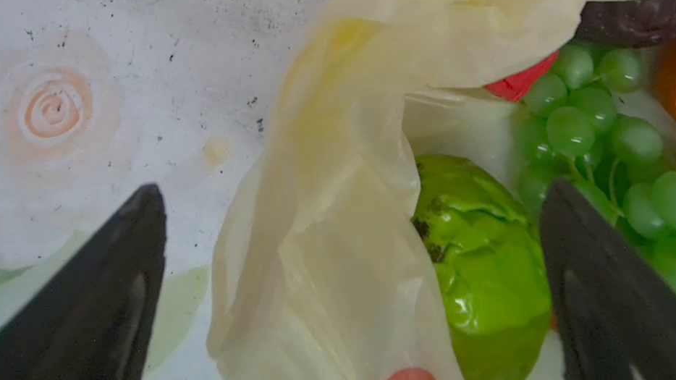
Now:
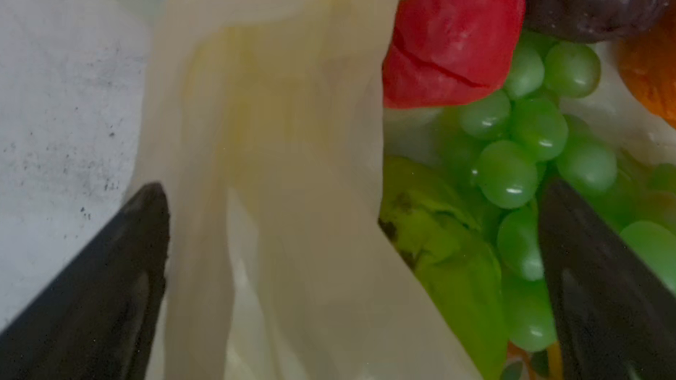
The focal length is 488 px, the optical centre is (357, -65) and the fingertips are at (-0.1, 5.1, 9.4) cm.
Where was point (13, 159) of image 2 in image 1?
[209, 5]
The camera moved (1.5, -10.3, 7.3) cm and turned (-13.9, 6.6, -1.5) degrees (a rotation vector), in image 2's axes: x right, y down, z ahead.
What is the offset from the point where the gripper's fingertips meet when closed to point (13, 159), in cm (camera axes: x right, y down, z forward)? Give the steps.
Same point in image 1: (209, 5)
Lens distortion: small
Without the rotation = (209, 5) rotated by (13.9, -6.6, 1.5) degrees = (145, -119)
Parallax in y = -119 - 159 = -278 px
Pixels from centre = -119 - (-65) = -54 px
Depth = (focal length * move down - pixels from centre * move ahead) / parallax = (488 * (-10.3) - (-54) * 7.3) / (-278) = (-5026.4 - (-394.2)) / (-278) = -4632.2 / (-278) = 16.7 cm
Right of the camera ≈ -11.7 cm
Down from the camera ≈ 7.2 cm
From the fingertips = (right, down, depth) - fingertips = (-11.7, 7.2, 16.7) - (-0.1, 5.1, 9.4) = (-11.6, 2.1, 7.3) cm
Would closing now pinch that exact spot? no
